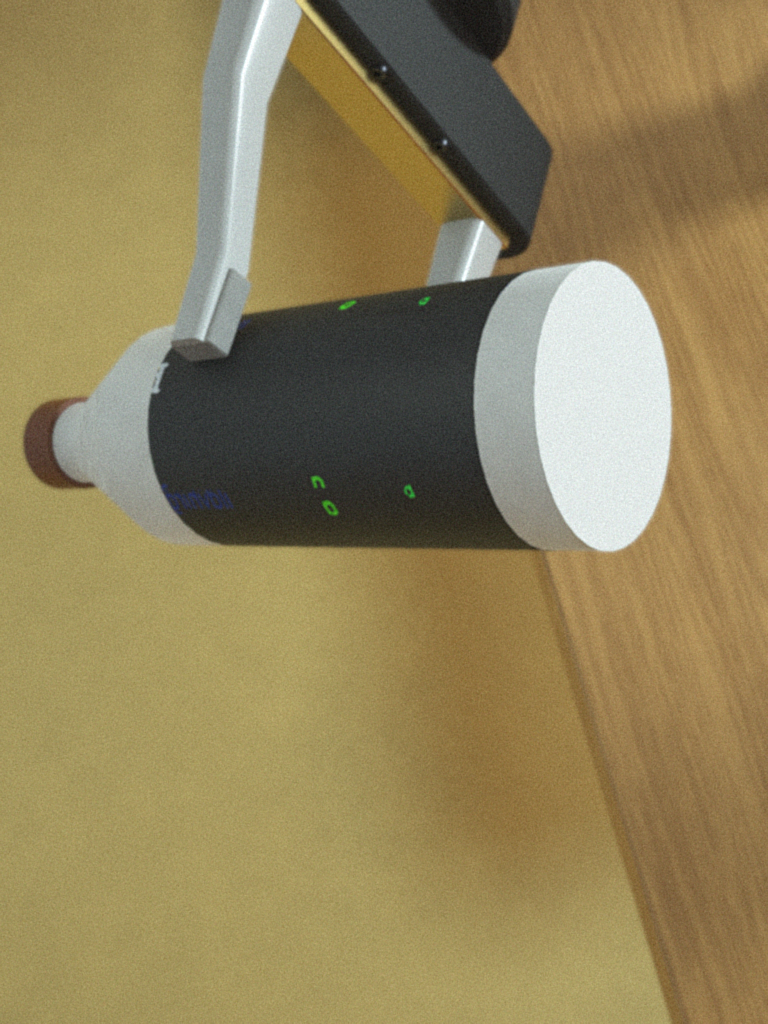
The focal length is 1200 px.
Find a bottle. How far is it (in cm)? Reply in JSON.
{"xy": [388, 422], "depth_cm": 27.3}
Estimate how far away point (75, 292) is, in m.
1.627
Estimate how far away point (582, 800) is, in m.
1.431
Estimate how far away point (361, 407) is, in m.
0.277
